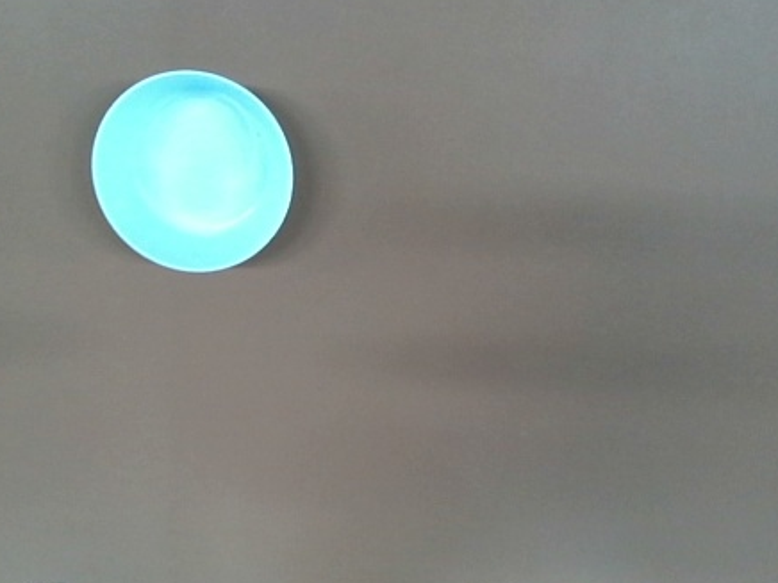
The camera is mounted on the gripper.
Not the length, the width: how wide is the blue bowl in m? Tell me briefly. The blue bowl: about 0.126m.
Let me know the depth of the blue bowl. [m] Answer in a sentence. It's about 0.450m away.
